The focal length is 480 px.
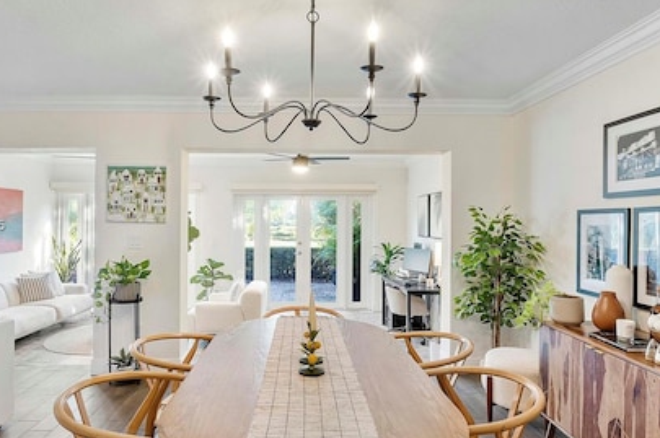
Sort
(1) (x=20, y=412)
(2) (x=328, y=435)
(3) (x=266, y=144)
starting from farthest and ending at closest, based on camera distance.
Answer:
(3) (x=266, y=144) > (1) (x=20, y=412) > (2) (x=328, y=435)

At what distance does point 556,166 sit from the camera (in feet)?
12.2

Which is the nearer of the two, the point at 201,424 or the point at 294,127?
the point at 201,424

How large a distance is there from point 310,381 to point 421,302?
14.1 ft

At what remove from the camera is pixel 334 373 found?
1949 millimetres

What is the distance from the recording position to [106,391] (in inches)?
152

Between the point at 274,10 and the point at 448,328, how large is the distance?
3141 millimetres

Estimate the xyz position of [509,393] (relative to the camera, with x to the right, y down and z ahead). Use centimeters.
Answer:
(121, 118, 329)

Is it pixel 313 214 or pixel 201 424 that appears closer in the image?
pixel 201 424

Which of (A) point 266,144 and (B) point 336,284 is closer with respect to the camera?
(A) point 266,144

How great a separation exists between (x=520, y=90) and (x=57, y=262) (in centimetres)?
687

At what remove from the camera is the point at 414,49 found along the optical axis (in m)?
3.03

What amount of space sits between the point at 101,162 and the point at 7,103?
94cm

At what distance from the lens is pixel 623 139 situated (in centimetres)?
297

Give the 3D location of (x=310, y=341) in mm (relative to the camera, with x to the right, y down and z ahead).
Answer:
(-81, 500, 1968)

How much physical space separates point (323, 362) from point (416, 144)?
8.96 feet

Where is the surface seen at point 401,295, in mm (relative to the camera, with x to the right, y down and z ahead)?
(870, 939, 5917)

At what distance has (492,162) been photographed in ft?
14.5

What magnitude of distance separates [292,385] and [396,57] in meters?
2.23

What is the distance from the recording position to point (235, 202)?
7652 millimetres

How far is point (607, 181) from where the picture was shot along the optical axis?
10.3ft

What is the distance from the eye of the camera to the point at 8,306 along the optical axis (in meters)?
5.69

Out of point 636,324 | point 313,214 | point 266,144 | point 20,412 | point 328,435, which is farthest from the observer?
point 313,214
